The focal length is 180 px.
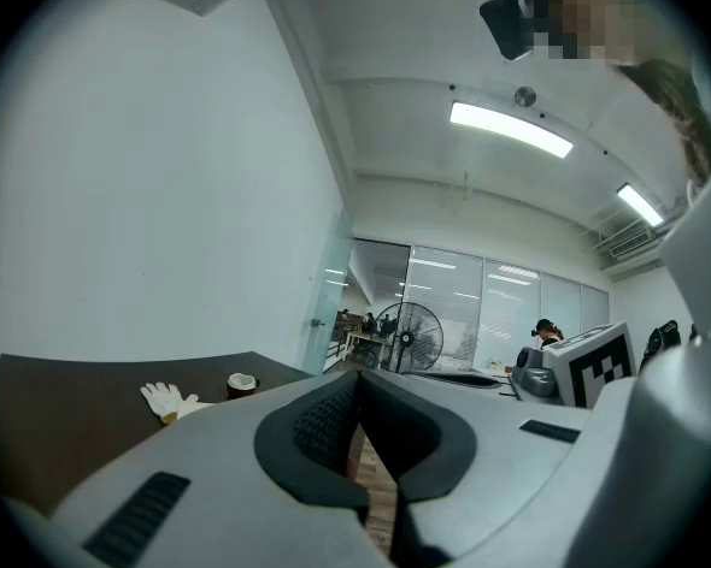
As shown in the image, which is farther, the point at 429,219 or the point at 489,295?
the point at 429,219

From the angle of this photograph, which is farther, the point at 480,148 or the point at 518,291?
the point at 518,291

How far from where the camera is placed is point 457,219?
295.1 centimetres

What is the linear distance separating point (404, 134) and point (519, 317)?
357.1 cm

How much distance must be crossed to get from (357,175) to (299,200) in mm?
2597

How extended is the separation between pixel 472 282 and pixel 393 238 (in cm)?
155.5

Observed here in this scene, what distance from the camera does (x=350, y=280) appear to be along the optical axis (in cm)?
389.6

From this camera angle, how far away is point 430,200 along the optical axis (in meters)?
3.09

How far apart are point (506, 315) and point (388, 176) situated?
11.154 ft

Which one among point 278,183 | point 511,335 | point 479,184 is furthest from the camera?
point 479,184

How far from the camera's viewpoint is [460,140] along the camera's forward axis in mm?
2053

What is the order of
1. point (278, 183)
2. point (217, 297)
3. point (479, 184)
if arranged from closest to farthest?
point (217, 297) < point (278, 183) < point (479, 184)

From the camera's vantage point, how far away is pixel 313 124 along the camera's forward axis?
126.1 centimetres

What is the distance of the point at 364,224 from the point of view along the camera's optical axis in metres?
3.20

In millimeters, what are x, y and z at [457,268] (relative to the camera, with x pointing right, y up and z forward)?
(1719, 258, 2823)

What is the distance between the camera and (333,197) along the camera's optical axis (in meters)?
2.07

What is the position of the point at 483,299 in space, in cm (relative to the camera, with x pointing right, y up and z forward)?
(214.5, -25.1, 265.6)

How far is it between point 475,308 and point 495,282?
0.63 metres

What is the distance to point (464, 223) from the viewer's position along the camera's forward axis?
114.99 inches

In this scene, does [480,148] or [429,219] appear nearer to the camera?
[480,148]

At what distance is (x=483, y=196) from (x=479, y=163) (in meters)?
0.84

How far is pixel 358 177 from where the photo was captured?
3.41 meters

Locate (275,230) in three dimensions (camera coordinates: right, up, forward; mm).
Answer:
(-562, 376, 1192)
